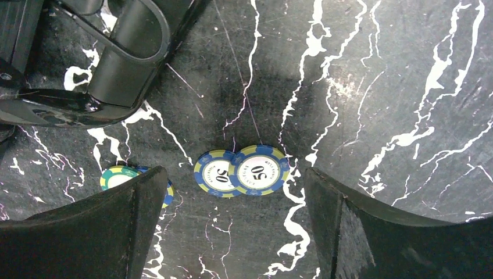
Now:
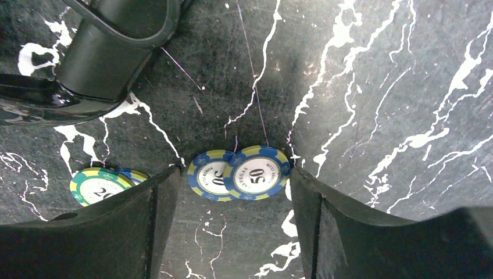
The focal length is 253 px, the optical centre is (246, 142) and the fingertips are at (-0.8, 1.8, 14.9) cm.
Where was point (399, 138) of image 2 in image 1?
[385, 137]
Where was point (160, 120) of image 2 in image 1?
[169, 124]
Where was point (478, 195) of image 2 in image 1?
[482, 195]
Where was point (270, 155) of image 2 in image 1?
[266, 152]
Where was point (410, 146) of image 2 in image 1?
[397, 144]
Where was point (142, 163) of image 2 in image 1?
[157, 162]
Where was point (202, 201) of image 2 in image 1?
[209, 198]
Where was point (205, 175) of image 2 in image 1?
[209, 173]
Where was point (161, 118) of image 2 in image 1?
[170, 122]
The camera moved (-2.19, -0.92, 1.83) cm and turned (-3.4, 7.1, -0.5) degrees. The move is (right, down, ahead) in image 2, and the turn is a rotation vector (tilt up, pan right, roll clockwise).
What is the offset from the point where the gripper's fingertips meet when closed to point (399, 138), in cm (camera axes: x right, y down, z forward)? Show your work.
In image 1: (385, 137)
Lens distortion: small
With the camera's turn undone = (385, 137) rotated by (3.4, -7.1, 0.5) degrees = (347, 124)
Shift in x = 347 - 399 = -52 px
Pixels from centre = 347 - 246 = 101 px
Depth = (focal length * move right - pixels from centre * move ahead) / shift = (253 * (-2.19) - 101 * 1.83) / (-52) = (-554.07 - 184.83) / (-52) = -738.9 / (-52) = 14.2 cm
Right of the camera = (x - centre x) * depth / focal length = (399 - 246) * 14.2 / 253 = 8.6 cm
Down from the camera = (y - centre y) * depth / focal length = (138 - 142) * 14.2 / 253 = -0.2 cm
Offset = (right, down, depth) - fingertips = (8.6, -0.2, 14.2) - (-0.8, 1.8, 14.9) = (9.4, -2.0, -0.7) cm
Between the fingers? no
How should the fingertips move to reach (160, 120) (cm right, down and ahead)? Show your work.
In image 1: (169, 124)
Lens distortion: small
With the camera's turn undone = (169, 124) rotated by (3.4, -7.1, 0.5) degrees = (133, 107)
Shift in x = 133 - 160 = -27 px
Pixels from centre = 133 - 246 = -113 px
Depth = (focal length * move right - pixels from centre * move ahead) / shift = (253 * (-2.19) - (-113) * 1.83) / (-27) = (-554.07 - (-206.79)) / (-27) = -347.28 / (-27) = 12.9 cm
Right of the camera = (x - centre x) * depth / focal length = (160 - 246) * 12.9 / 253 = -4.4 cm
Down from the camera = (y - centre y) * depth / focal length = (120 - 142) * 12.9 / 253 = -1.1 cm
Offset = (right, down, depth) - fingertips = (-4.4, -1.1, 12.9) - (-0.8, 1.8, 14.9) = (-3.6, -2.9, -2.0) cm
Between the fingers? no
